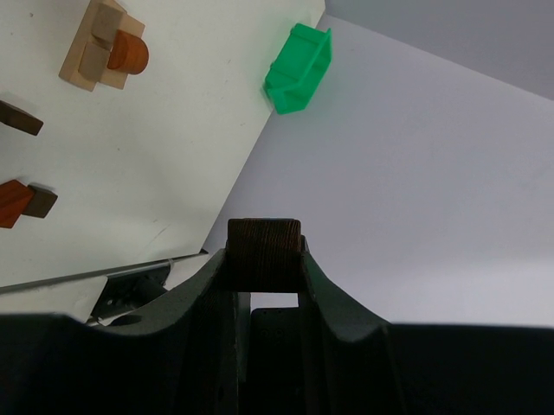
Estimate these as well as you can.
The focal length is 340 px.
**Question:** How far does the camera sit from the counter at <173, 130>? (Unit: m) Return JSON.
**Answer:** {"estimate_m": 0.526}

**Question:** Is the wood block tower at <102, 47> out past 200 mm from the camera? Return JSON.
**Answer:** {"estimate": true}

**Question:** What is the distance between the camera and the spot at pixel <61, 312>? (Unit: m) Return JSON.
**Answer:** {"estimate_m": 0.490}

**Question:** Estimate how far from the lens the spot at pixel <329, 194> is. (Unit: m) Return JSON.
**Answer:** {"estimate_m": 0.848}

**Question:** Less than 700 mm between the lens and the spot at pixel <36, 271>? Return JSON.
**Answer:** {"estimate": true}

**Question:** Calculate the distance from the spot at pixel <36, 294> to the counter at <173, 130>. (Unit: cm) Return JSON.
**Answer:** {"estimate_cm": 29.3}

